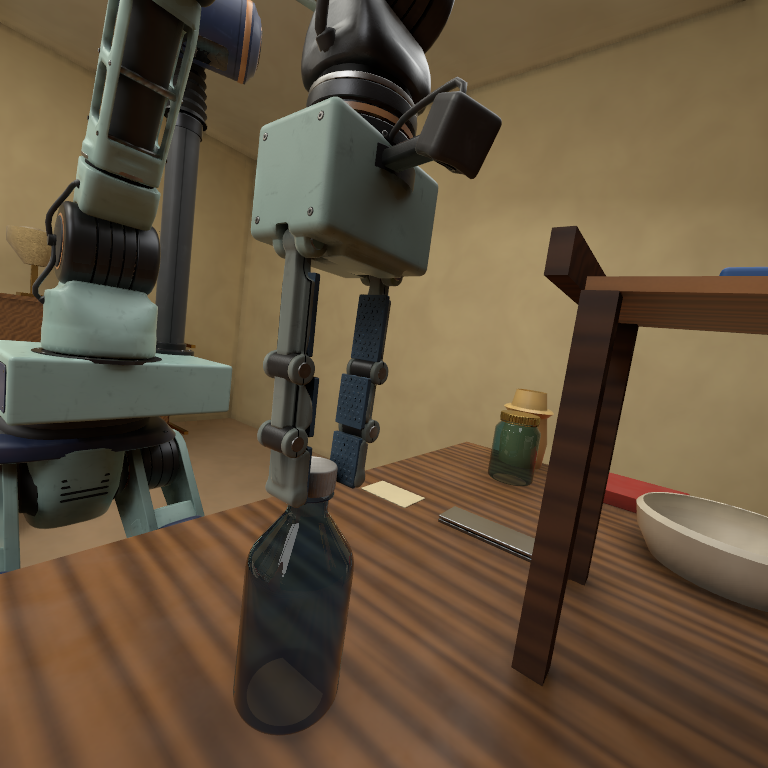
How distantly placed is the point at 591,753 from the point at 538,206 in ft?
7.843

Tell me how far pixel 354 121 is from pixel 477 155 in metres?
0.062

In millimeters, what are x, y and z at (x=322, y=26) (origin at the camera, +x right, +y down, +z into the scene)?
(-30, -175, 183)

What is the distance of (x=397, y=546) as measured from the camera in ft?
1.510

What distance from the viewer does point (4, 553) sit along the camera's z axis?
50.2 centimetres

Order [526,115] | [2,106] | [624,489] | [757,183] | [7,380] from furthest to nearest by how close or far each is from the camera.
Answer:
[2,106], [526,115], [757,183], [624,489], [7,380]

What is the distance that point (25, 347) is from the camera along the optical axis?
1.680 feet

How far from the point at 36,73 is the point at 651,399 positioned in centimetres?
428.0

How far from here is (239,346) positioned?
3975 millimetres

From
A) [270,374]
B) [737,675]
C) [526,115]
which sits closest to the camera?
[270,374]

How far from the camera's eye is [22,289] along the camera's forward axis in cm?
263.4

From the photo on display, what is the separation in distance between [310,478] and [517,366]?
7.070 feet

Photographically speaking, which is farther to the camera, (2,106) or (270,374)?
(2,106)

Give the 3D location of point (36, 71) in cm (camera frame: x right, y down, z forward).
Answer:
(-233.0, -209.5, 251.1)

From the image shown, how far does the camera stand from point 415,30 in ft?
0.697

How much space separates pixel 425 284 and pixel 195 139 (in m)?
2.035

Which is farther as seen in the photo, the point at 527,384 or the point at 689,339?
the point at 527,384

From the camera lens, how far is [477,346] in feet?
7.739

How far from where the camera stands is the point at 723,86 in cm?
166.1

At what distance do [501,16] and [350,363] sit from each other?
97.56 inches

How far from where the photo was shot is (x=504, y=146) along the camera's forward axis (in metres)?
2.255

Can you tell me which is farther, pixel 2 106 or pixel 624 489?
pixel 2 106

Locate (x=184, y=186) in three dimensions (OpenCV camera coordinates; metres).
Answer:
(-0.354, -0.351, 0.665)
